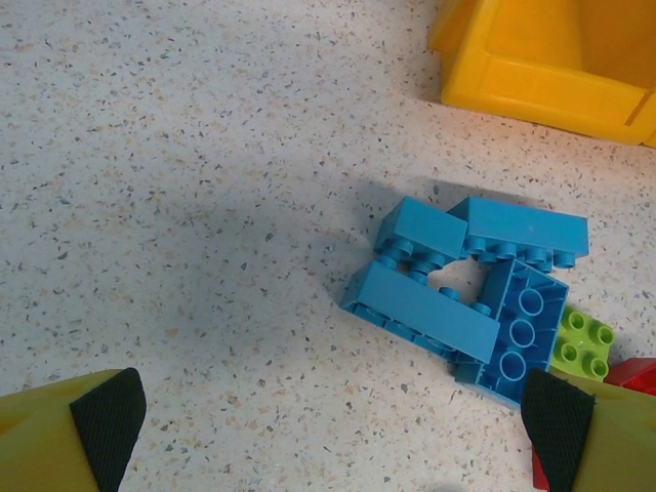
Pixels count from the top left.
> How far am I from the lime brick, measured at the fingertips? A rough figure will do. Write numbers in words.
fifteen centimetres
